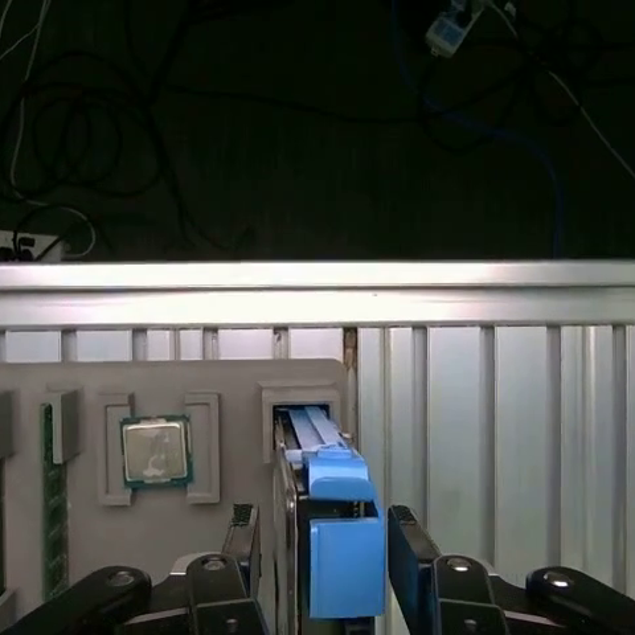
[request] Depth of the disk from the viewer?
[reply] 139 millimetres.
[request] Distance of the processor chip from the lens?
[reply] 275 millimetres.
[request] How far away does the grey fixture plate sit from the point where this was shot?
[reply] 288 millimetres.
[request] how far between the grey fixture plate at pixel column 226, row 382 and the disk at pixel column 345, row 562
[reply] 161 millimetres.
